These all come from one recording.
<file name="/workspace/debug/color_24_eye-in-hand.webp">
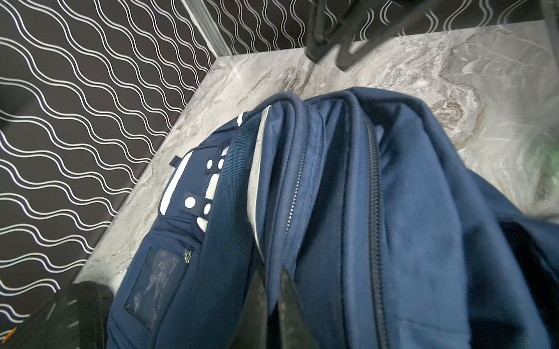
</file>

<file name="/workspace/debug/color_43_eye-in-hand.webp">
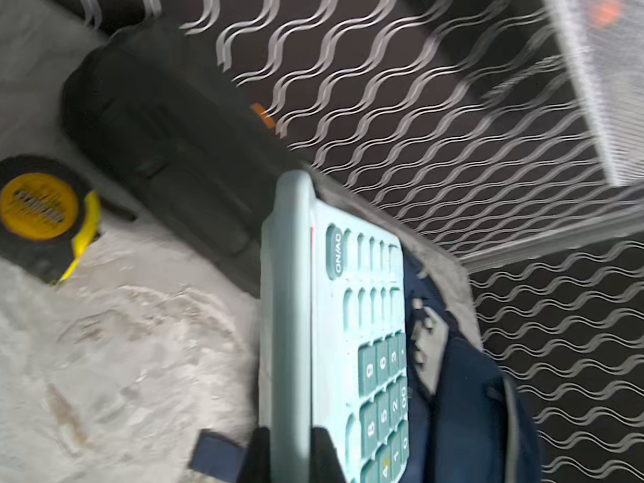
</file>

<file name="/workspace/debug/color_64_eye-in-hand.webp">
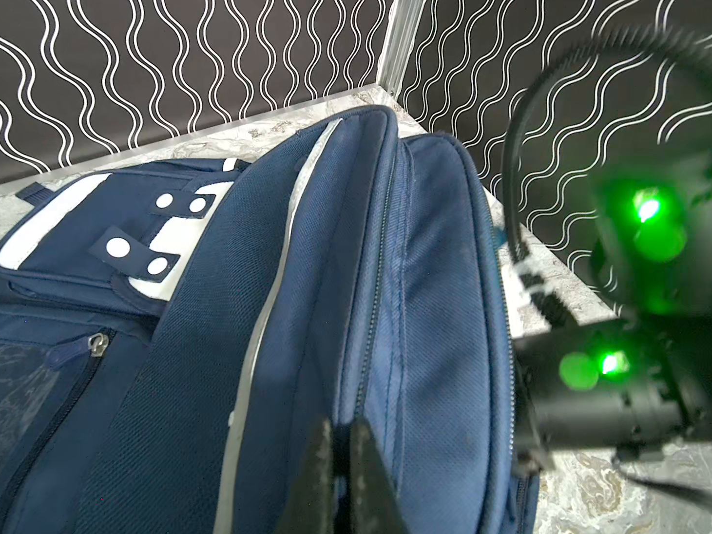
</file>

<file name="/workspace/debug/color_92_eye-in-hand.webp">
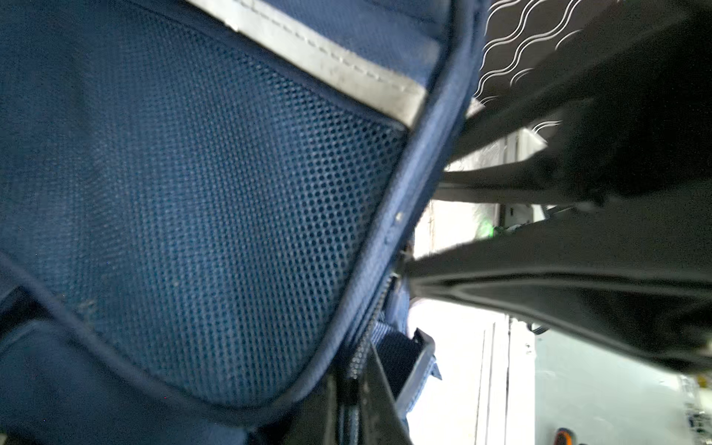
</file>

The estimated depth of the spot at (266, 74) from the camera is 0.075 meters.
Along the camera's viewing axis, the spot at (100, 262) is 0.082 meters out.
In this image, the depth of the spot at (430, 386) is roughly 0.274 meters.
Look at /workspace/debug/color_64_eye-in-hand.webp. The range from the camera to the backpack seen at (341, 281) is 0.112 meters.
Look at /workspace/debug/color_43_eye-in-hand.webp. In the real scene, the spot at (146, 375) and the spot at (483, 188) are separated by 0.602 meters, point to point.
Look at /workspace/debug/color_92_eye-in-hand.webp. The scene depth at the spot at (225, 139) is 0.079 meters.
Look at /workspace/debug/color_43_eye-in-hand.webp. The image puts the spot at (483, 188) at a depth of 0.649 meters.
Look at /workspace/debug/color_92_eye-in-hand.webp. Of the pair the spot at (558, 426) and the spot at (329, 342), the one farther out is the spot at (558, 426).
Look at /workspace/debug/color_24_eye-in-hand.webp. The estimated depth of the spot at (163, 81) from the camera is 0.511 meters.
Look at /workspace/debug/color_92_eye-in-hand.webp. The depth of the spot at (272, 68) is 0.074 meters.
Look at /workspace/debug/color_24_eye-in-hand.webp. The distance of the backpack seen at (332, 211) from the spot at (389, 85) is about 0.348 meters.
